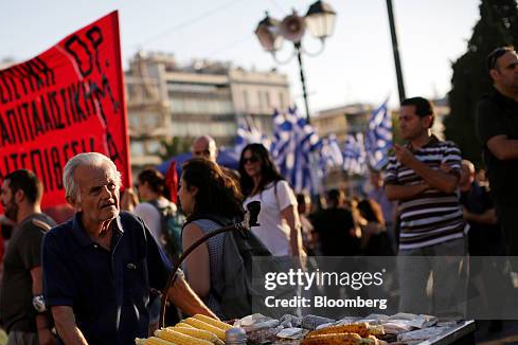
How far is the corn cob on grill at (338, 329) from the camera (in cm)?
378.1
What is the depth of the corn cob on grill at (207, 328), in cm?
421.5
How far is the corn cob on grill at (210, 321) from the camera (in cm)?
433.6
